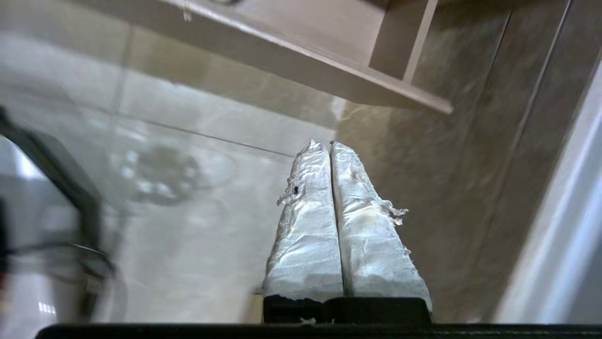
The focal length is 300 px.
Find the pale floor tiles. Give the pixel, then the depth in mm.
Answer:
[197, 118], 724 mm

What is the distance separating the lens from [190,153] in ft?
2.410

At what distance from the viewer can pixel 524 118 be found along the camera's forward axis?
0.410m

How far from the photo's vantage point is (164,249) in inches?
29.94

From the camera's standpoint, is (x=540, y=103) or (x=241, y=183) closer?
(x=540, y=103)

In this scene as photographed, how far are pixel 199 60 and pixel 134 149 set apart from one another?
25.2cm

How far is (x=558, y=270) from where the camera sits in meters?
0.395

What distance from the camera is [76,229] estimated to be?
48.1cm

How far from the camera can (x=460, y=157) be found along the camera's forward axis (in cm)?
49.3

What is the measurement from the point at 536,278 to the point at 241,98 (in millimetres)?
663

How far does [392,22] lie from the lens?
1.754ft

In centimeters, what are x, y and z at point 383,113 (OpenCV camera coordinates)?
(18.8, -13.1, 70.9)

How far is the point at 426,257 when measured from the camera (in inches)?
20.67

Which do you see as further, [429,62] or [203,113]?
[203,113]

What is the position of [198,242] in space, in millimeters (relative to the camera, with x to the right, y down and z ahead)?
(-272, 191, 790)

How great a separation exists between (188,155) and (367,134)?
44.0 centimetres

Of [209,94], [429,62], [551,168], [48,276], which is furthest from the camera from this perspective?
[209,94]

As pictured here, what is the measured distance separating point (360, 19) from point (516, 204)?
0.401 metres
